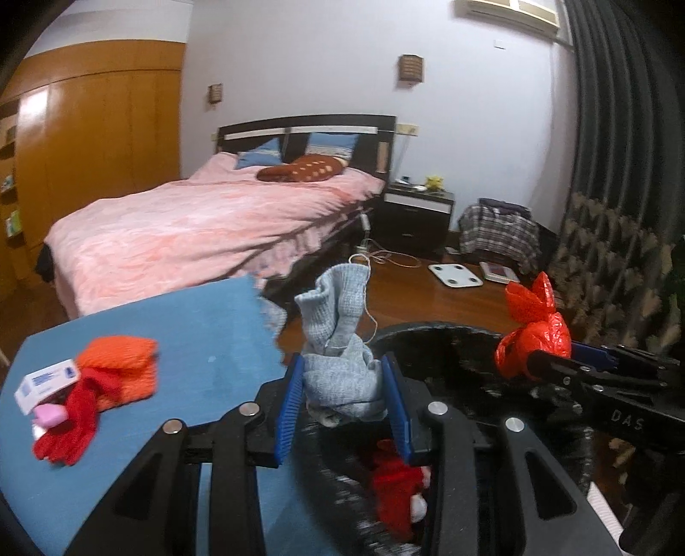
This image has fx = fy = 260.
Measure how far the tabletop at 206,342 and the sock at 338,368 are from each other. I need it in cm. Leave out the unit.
28.4
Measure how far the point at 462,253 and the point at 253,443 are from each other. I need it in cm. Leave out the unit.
198.7
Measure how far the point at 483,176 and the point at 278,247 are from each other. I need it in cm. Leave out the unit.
166.9
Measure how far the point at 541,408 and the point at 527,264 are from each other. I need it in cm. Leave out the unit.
177.7
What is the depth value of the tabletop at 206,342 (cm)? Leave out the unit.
32.4
